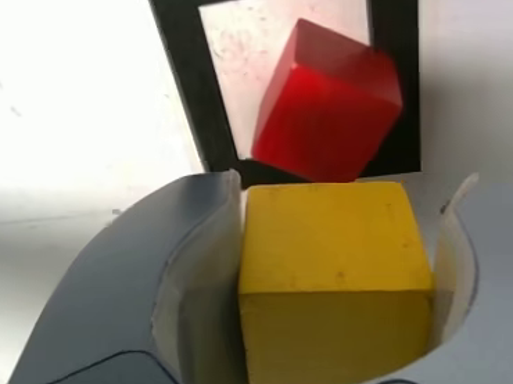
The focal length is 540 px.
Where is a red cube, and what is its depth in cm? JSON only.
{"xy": [333, 99], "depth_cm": 17.8}
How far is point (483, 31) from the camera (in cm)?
19.7
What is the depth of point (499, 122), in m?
0.221
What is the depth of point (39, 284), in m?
0.327
